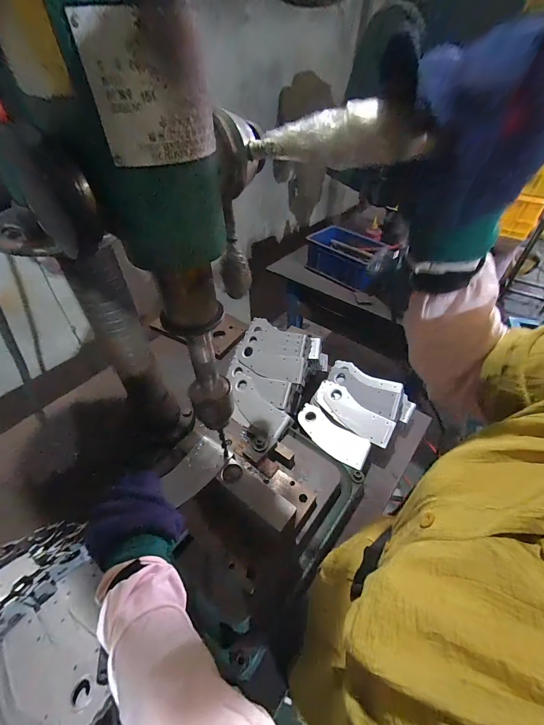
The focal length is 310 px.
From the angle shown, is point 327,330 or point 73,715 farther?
point 327,330

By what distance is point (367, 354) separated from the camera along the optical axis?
1.420 m

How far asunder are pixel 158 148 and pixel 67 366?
50.03 inches

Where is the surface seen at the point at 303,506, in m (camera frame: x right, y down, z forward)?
(0.055, 0.248, 0.533)

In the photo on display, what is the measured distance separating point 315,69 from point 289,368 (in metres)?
1.559

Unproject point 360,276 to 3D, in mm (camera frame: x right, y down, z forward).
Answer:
(327, -316, 1141)

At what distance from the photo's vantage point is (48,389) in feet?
3.808

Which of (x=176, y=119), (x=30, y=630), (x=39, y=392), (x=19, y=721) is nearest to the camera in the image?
(x=176, y=119)

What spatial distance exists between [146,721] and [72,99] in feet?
1.218

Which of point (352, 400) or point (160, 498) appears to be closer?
point (160, 498)

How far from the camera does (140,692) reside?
21.3cm

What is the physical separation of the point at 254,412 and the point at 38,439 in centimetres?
49.9

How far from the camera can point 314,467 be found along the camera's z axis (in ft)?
1.974

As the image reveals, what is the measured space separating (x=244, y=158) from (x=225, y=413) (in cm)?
26.8

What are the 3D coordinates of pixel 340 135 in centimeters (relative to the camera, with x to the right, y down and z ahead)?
(5.1, -16.8, 22.9)

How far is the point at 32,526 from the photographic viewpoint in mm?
641

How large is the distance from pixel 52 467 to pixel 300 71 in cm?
186.9

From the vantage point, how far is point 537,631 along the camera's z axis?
0.143 metres

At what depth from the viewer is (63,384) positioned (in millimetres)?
1200

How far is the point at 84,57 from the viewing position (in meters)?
0.147

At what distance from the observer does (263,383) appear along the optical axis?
702mm

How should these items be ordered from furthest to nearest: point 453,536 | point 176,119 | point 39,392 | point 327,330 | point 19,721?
point 327,330 > point 39,392 > point 19,721 > point 453,536 > point 176,119

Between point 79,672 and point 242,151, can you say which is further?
point 79,672
